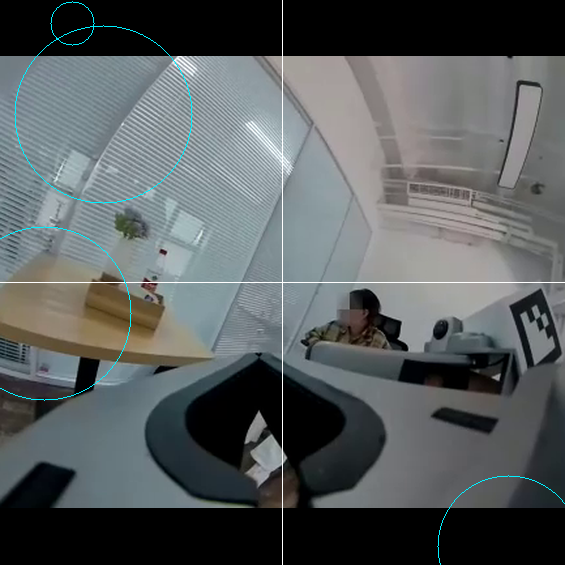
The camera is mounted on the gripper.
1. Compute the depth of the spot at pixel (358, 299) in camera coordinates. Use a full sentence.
The estimated depth of the spot at pixel (358, 299) from the camera is 46.3 in.
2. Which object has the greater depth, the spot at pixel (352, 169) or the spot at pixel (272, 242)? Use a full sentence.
Looking at the spot at pixel (352, 169) and the spot at pixel (272, 242), the one further back is the spot at pixel (352, 169).
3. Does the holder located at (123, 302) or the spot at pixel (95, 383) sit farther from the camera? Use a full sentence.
Out of the holder located at (123, 302) and the spot at pixel (95, 383), the one further from the camera is the spot at pixel (95, 383).
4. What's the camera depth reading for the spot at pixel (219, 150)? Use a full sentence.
Measured from the camera, the spot at pixel (219, 150) is 36.1 in away.
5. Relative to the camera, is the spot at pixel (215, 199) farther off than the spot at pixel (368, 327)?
Nope.
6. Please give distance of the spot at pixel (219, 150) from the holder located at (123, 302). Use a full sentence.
Going straight from the spot at pixel (219, 150) to the holder located at (123, 302) covers 36.7 in.
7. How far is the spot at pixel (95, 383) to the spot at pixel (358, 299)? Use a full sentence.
The real-world distance between the spot at pixel (95, 383) and the spot at pixel (358, 299) is approximately 62.9 in.
